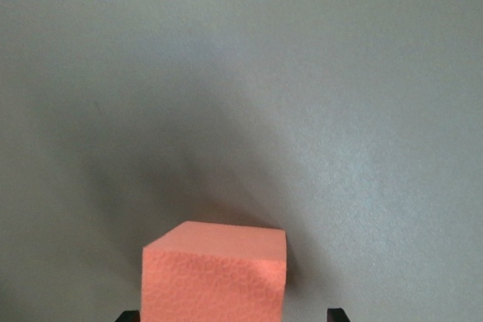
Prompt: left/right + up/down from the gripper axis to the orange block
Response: left 0.6 cm, up 2.9 cm

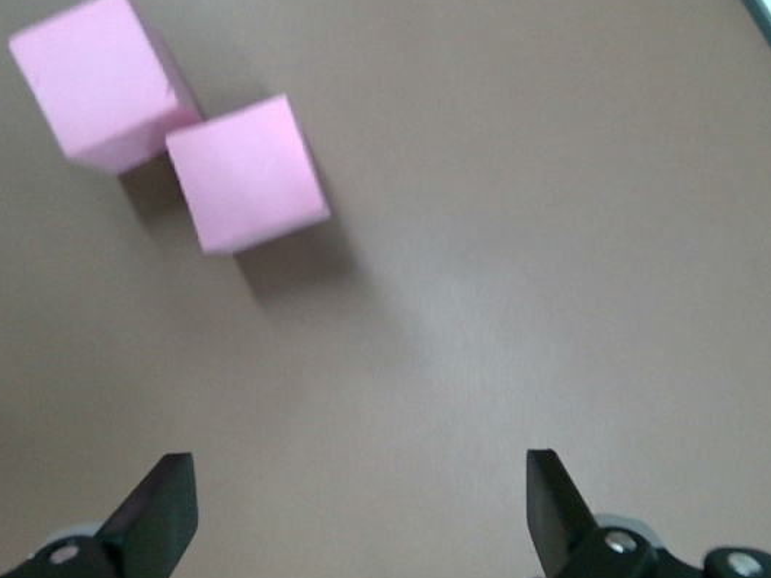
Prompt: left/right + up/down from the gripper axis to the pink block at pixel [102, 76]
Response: left 13.0 cm, up 13.1 cm

